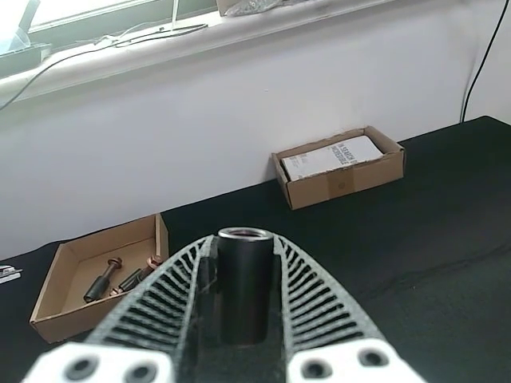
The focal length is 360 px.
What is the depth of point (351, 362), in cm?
7.6
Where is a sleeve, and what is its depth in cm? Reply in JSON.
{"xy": [245, 288], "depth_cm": 12.1}
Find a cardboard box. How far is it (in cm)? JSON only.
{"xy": [86, 260], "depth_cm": 54.3}
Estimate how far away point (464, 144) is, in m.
0.605
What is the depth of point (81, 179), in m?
0.564
